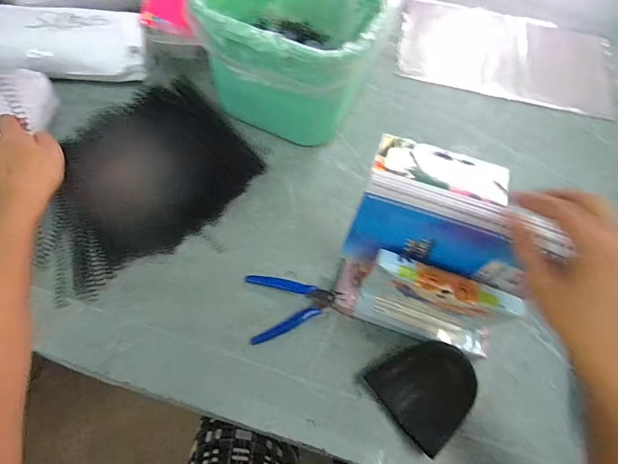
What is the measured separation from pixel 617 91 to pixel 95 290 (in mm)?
968

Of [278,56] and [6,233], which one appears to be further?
[278,56]

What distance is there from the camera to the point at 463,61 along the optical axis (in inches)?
29.59

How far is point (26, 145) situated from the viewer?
0.355 m

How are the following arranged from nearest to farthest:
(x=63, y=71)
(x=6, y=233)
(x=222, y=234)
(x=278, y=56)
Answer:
(x=6, y=233) < (x=278, y=56) < (x=222, y=234) < (x=63, y=71)

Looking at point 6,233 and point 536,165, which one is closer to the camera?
point 6,233

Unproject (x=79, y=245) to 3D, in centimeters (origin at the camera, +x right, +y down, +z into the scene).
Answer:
(-29.7, 1.8, 45.8)

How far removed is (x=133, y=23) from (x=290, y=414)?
613mm

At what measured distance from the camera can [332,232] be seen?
0.527 meters

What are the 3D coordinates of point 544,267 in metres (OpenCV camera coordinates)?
(0.165, 0.025, 0.277)

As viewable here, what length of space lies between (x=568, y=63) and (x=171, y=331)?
3.068 ft

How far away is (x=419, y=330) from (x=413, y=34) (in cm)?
61.2

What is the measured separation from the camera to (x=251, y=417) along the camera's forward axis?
1.367 feet

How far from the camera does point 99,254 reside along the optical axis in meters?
0.467

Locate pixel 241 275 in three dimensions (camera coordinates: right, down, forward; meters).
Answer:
(-0.091, 0.058, 0.488)

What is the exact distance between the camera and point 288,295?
48.4 centimetres

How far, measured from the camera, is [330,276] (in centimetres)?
50.1

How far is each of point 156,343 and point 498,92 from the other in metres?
0.723

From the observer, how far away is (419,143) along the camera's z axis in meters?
0.622

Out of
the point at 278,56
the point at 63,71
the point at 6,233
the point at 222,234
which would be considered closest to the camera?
the point at 6,233

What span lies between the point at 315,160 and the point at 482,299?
0.316 meters

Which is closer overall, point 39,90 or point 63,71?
point 39,90

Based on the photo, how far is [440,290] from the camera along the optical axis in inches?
15.34
